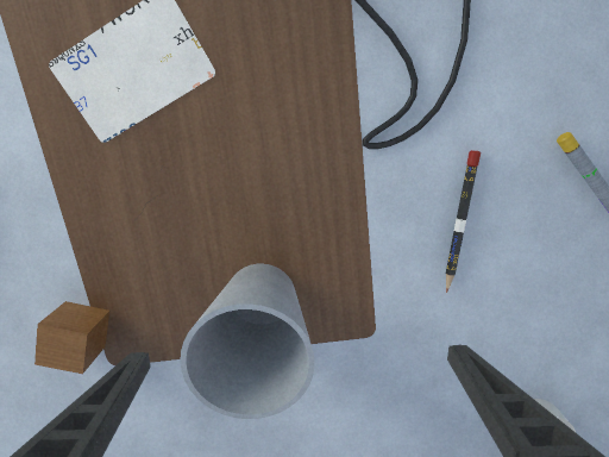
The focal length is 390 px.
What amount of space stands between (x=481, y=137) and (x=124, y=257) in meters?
0.252

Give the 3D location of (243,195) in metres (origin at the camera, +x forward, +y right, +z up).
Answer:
(0.257, -0.041, 0.022)

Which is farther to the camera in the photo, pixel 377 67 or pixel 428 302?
pixel 428 302

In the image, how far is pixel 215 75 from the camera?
9.27 inches

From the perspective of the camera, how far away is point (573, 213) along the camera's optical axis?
10.41 inches

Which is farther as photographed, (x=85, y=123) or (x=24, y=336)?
(x=24, y=336)

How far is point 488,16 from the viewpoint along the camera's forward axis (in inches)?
9.01

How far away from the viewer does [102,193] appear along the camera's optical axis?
25.5 centimetres

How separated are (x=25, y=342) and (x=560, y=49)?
413mm

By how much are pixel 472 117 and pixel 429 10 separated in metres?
0.069

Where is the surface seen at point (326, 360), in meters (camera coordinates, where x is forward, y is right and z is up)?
(0.294, 0.017, -0.100)

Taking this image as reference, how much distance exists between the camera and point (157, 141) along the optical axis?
0.246 meters

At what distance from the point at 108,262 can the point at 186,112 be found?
4.63 inches

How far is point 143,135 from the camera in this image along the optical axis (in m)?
0.245

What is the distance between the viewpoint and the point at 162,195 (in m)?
0.256

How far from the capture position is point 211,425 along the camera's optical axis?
310 mm

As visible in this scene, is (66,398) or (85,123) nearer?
(85,123)
